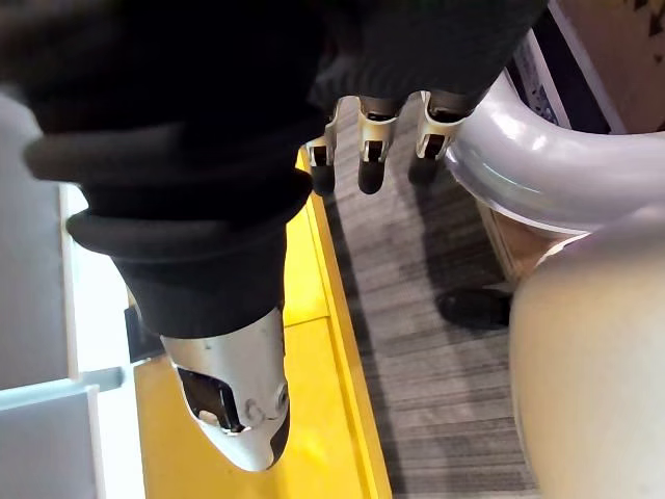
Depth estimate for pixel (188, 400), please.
Maybe 0.07m.

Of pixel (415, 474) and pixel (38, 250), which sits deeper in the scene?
I'd go with pixel (38, 250).

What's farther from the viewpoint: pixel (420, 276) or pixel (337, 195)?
Pixel (337, 195) is more distant.

